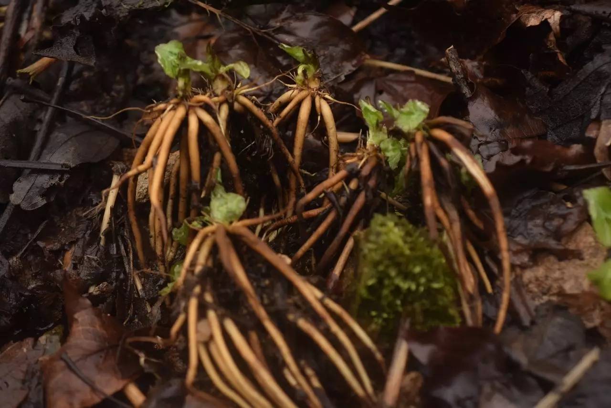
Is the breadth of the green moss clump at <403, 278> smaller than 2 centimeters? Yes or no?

No

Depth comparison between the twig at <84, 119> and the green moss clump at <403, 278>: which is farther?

twig

